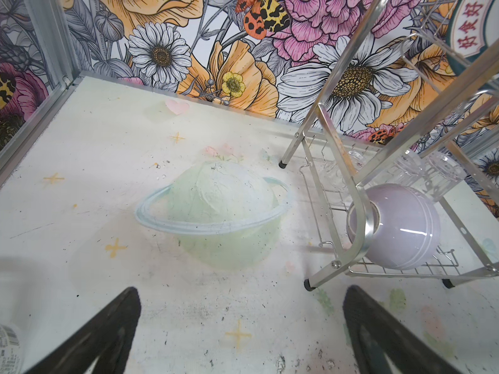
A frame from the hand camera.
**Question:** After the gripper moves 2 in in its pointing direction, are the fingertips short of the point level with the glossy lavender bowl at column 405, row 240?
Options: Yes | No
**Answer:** Yes

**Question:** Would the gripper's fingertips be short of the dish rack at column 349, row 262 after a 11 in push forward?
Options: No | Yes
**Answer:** No

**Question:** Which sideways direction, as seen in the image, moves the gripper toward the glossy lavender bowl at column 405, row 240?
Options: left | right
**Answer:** right

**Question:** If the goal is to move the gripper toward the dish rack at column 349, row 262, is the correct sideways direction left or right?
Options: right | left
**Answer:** right

